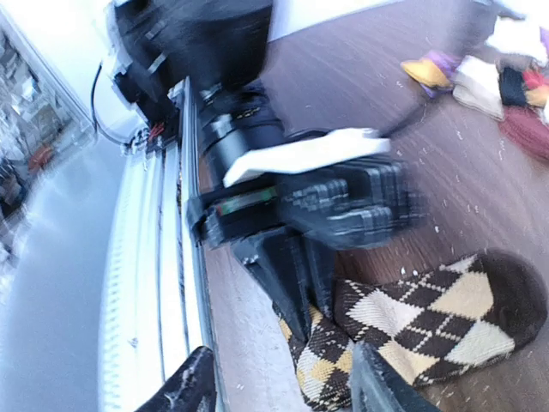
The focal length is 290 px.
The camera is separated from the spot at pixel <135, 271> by 28.8 centimetres.
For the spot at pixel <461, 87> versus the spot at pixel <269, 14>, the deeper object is the spot at pixel <461, 87>.
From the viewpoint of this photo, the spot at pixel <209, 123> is 17.0 centimetres away.
